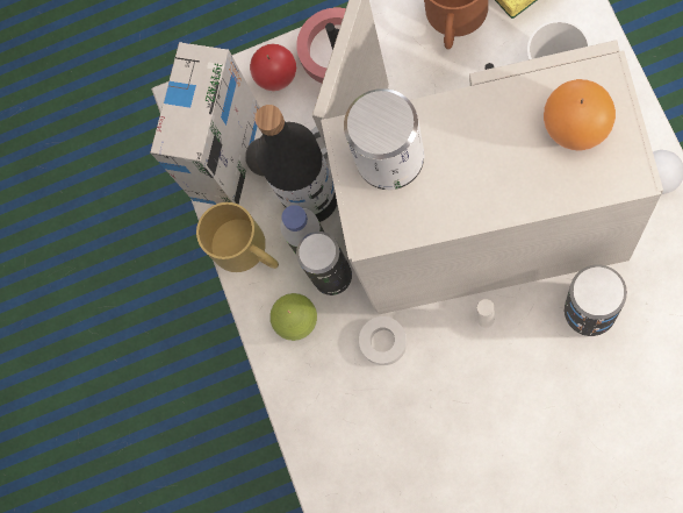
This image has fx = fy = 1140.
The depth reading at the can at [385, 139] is 1.12 m.
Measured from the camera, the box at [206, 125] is 1.36 m away.
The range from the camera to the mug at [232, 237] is 1.54 m.
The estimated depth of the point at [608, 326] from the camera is 1.40 m.
